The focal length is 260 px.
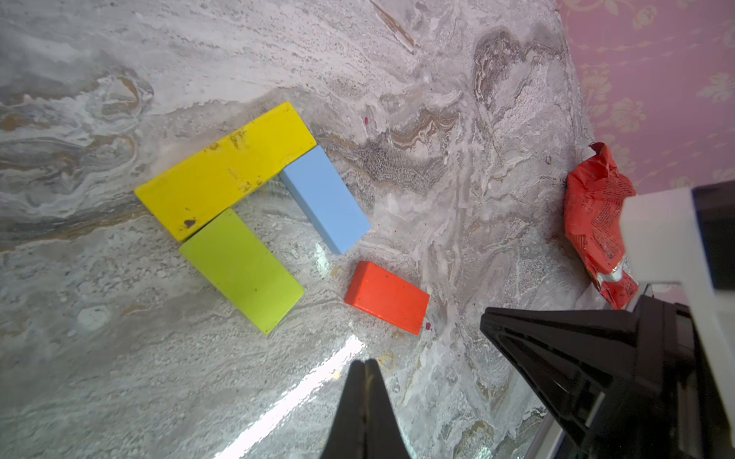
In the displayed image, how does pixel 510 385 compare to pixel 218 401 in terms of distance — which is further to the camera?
pixel 510 385

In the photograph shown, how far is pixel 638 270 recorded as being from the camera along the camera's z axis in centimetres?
10.6

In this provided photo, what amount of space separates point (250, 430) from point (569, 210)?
36.8 centimetres

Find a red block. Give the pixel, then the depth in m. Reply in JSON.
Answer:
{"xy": [387, 296], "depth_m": 0.177}

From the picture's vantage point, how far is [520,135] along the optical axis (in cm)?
29.7

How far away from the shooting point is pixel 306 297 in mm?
165

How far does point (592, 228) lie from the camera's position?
0.947 ft

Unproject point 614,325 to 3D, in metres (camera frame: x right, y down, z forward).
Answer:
(0.139, 0.052, 0.143)

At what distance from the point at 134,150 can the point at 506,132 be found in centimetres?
31.8

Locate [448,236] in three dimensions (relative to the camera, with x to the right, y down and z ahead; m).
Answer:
(0.075, 0.009, 0.230)

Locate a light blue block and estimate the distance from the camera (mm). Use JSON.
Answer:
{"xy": [324, 198], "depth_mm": 159}

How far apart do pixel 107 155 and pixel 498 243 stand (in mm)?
300

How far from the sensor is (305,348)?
16.2 cm

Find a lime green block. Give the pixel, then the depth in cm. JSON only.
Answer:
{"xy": [241, 271], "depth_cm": 13.4}

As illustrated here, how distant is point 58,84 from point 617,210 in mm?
468

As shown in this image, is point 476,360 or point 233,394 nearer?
point 233,394

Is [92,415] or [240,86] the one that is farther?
[240,86]

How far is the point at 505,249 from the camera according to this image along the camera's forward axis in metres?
0.27

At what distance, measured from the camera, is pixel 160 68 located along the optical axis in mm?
135

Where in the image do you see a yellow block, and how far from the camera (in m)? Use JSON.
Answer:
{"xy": [224, 170], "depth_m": 0.134}

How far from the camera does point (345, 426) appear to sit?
0.213ft
